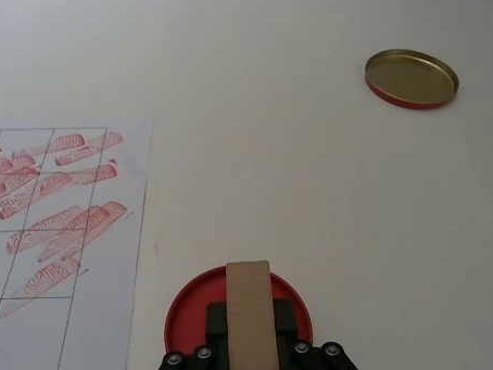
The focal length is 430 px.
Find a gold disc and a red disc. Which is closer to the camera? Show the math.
Gold disc: pixel (413, 77), depth ≈ 30.8 cm
Red disc: pixel (184, 308), depth ≈ 19.9 cm
Depths: 19.9 < 30.8
Answer: red disc
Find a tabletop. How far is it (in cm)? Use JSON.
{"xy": [327, 194], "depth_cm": 24.6}
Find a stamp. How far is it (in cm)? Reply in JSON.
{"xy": [251, 308], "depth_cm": 16.2}
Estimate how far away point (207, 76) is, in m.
0.307
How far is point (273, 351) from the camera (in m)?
0.153
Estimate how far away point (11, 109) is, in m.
0.281
